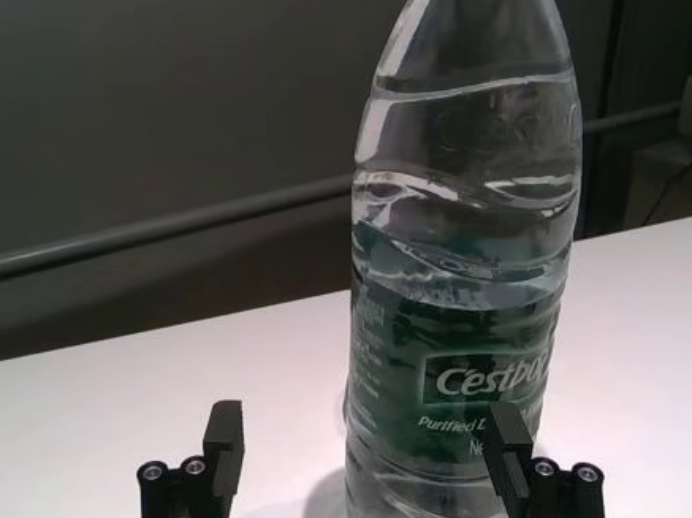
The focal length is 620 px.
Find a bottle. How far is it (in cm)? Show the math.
Location: (466, 192)
Edges: (354, 196), (575, 215)
Size in the image = sqrt((575 - 354)^2 + (215 - 196)^2) = 222 px
Real size: about 5.5 cm
Distance from the camera = focal length * real size / size in the image = 620 * 5.5 / 222 = 15.4 cm
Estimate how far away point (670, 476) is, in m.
0.272
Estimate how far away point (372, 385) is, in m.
0.175
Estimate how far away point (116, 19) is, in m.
0.718
